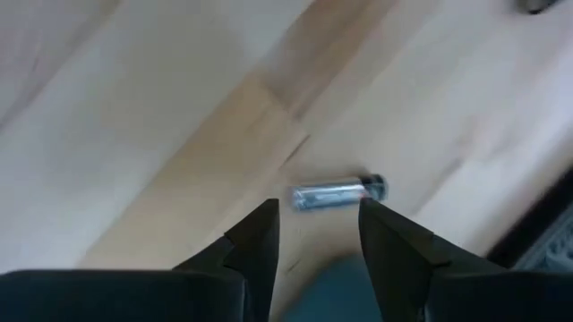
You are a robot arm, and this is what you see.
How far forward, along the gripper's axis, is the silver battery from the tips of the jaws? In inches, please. 1.2 in
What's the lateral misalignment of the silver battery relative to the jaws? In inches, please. right by 0.5 in
